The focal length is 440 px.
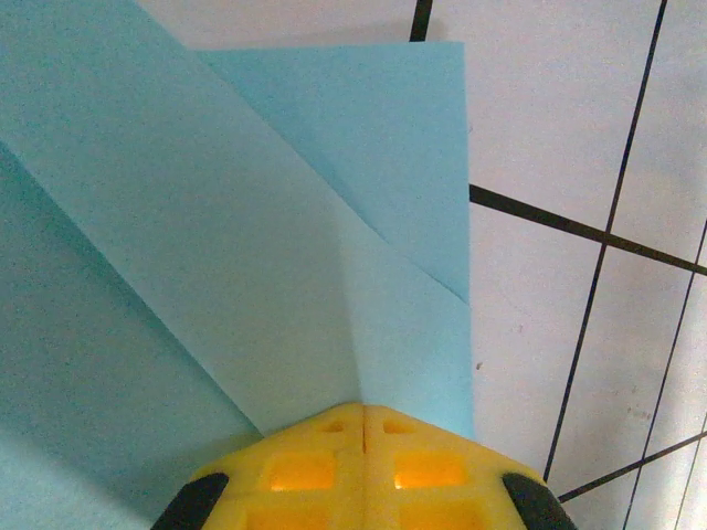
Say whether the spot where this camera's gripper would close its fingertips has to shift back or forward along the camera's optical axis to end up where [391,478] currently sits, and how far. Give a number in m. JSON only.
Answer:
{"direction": "back", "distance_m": 0.030}

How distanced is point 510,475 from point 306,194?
0.177 ft

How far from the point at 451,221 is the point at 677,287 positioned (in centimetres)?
16.5

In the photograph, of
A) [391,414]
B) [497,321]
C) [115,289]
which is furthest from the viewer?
[497,321]

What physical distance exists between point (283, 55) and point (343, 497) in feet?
0.218

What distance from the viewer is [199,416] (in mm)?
73

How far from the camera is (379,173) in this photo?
0.084 m

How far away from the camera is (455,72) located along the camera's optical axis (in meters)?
0.091

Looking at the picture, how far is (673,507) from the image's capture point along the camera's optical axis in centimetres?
27.1

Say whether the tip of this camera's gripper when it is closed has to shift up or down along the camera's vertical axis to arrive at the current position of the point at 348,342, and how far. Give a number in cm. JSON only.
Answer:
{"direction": "up", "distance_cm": 1.9}

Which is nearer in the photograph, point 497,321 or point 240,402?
point 240,402

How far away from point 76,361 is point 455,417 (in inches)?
3.55

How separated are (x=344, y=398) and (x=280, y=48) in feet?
0.216

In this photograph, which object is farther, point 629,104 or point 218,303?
point 629,104

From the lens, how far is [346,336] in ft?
0.285

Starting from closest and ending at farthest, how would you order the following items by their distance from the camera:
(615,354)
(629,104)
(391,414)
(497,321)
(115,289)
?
(115,289)
(391,414)
(497,321)
(629,104)
(615,354)

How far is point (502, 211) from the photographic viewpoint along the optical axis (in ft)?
0.366

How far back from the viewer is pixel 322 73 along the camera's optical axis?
7.3 cm

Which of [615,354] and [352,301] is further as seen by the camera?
[615,354]

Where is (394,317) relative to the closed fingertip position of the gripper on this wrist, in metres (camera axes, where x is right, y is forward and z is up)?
(0.008, 0.000, 0.023)

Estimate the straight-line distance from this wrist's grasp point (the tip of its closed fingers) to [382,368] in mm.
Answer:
14

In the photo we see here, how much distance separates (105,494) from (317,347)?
0.133 ft

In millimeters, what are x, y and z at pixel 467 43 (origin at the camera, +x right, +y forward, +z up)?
(25, 94, 48)

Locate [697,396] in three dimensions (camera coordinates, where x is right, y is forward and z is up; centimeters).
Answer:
(20.4, 25.5, -7.6)

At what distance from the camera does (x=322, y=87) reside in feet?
0.240

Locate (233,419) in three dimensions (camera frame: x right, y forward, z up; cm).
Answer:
(-2.1, 7.6, -2.7)

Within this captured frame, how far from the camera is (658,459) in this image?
9.23 inches
